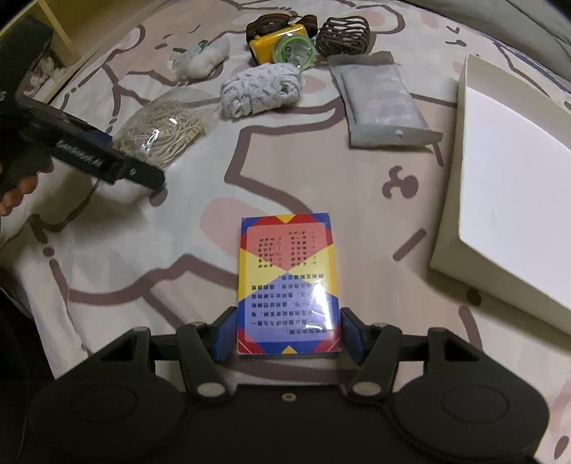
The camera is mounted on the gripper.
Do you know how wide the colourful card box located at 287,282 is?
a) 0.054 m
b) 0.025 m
a) 0.054 m
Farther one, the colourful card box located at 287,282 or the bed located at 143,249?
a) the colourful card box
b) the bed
b) the bed
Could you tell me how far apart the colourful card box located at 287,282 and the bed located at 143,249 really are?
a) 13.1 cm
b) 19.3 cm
a) 13.1 cm
